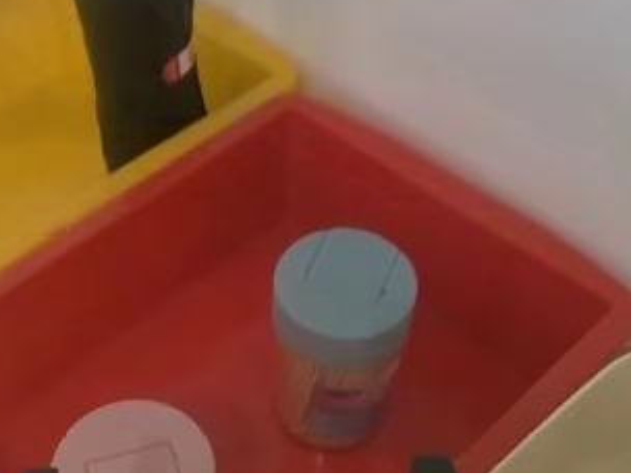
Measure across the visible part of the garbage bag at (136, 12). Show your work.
True size ≈ 4.5 cm
Endpoints: (80, 23), (193, 2)
Size in pixels = √((193 - 80)² + (23 - 2)²) = 115 px
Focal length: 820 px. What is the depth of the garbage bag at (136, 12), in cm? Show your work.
Distance = focal length · true size / size in pixels = 820 · 4.5 / 115 = 32.1 cm
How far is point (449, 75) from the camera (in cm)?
32.5
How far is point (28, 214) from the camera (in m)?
0.418
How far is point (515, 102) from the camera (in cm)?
30.9
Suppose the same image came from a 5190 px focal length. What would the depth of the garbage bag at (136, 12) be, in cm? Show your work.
Distance = focal length · true size / size in pixels = 5190 · 4.5 / 115 = 203.1 cm
